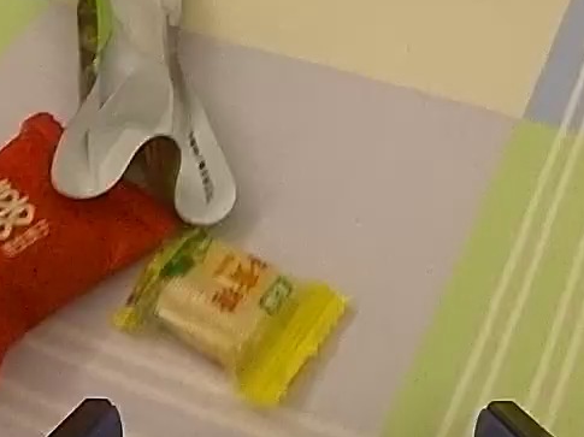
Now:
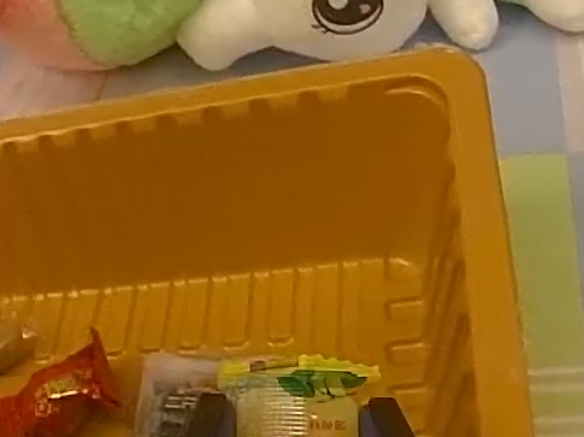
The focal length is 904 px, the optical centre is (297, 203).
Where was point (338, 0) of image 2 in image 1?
out of view
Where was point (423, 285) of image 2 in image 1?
out of view
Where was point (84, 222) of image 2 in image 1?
out of view
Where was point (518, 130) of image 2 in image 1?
out of view
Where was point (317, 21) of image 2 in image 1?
out of view
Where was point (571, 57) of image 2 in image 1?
out of view
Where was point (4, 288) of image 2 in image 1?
out of view
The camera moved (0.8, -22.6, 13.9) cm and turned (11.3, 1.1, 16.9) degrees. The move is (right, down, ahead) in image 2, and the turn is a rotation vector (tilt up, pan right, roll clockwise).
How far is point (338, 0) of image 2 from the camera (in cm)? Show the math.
In image 1: out of view, so can't triangulate
Estimated depth ≈ 36.9 cm
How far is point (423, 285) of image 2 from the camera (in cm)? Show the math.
In image 1: out of view, so can't triangulate
Estimated depth ≈ 29.4 cm
